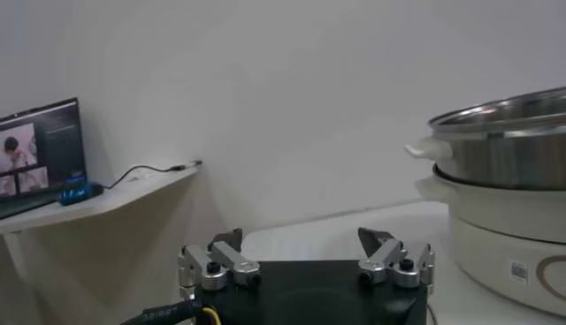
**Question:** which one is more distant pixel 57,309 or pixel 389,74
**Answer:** pixel 57,309

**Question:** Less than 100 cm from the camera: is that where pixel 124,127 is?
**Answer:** yes

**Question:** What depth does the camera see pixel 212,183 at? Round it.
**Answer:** 79 cm

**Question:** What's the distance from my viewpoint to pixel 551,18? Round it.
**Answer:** 61 cm

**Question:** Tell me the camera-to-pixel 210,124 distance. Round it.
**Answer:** 76 cm

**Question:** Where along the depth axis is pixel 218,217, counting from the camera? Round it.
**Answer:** 80 cm

